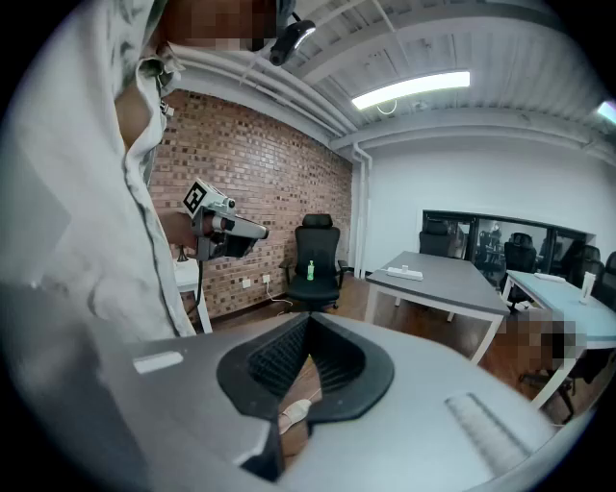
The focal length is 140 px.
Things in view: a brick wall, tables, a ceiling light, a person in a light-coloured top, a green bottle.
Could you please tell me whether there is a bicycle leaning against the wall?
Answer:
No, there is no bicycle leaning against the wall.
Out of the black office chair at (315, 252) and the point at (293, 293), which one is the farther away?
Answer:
the black office chair at (315, 252)
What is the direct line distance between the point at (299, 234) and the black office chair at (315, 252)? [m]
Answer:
0.26 m
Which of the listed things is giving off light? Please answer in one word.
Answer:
Light
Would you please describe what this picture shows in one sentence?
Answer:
A wide-angle view of an office-like room shows a person in a light-coloured top holding a handheld device, with tables, black chairs, a brick wall and a bright ceiling light around them.
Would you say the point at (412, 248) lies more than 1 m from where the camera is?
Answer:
yes
